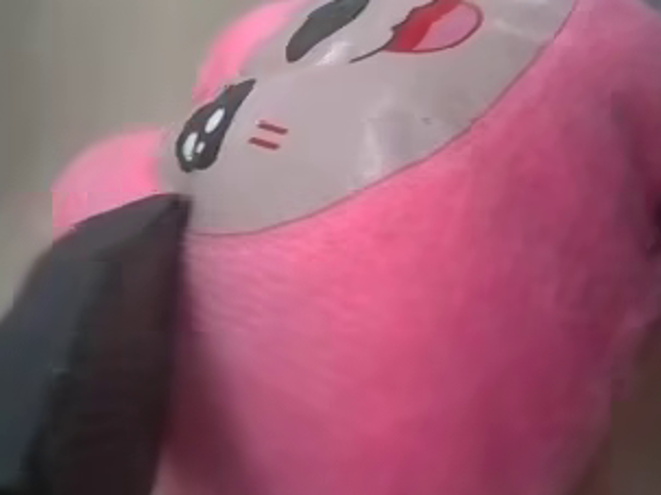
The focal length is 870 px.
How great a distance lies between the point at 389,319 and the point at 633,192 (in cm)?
3.4

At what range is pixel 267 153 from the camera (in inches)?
3.77

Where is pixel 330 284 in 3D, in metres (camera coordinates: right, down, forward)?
(0.000, 0.003, 0.085)

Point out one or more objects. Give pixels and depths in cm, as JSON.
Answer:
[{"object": "fuzzy pink plush", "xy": [428, 291], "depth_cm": 8.3}]

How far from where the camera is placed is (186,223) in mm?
97

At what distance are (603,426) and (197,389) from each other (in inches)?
1.79

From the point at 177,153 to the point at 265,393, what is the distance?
1.38 inches

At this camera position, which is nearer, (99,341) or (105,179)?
(99,341)

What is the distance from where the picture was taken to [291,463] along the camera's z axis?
0.286 feet

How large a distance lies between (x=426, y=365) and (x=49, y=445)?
0.117ft

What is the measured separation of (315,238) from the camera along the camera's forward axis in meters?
0.086

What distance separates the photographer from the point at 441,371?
84 mm

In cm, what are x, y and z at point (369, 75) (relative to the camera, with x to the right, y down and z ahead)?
(0.4, -1.9, 9.6)

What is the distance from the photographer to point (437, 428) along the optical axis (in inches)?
3.32

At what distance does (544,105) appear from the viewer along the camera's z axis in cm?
8.9

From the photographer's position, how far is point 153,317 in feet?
0.269
